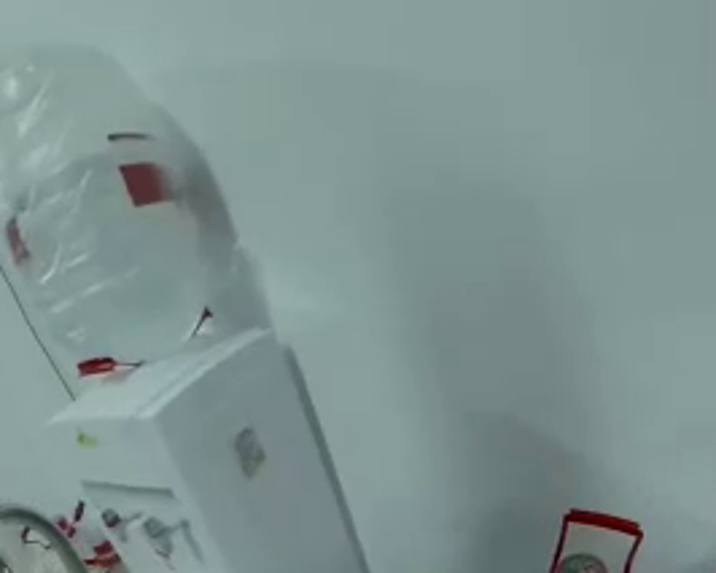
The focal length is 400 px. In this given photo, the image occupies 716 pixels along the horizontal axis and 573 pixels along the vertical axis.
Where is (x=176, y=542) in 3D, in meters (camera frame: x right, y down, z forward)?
(-0.225, 0.312, 0.403)

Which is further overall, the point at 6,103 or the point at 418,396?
the point at 418,396

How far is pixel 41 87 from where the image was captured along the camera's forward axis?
1.307 feet

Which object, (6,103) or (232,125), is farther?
(232,125)

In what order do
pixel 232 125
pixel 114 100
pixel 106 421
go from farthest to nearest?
pixel 232 125, pixel 114 100, pixel 106 421

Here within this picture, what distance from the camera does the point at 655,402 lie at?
0.492 m

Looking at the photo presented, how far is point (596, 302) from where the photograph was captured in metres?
0.495

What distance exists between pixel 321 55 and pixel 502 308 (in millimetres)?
394

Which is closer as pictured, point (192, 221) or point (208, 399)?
point (208, 399)

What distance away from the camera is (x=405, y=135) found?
0.521m

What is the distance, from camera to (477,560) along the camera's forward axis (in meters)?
0.615

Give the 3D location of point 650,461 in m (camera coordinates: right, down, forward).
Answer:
(0.439, 0.224, 0.507)

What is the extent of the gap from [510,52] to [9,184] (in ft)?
1.941

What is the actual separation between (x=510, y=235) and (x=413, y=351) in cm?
19.9

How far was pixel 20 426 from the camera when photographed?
0.804 m

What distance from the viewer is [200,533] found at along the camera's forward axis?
1.242 ft

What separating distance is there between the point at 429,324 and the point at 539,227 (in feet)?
0.609

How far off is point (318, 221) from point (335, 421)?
31.0 cm

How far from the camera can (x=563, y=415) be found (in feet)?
1.746

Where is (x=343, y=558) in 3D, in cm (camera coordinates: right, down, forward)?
(-1.4, 46.8, 60.3)

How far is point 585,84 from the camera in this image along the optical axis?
45.1cm

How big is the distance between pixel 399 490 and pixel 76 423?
1.681 ft

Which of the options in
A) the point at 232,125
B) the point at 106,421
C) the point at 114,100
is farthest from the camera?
the point at 232,125
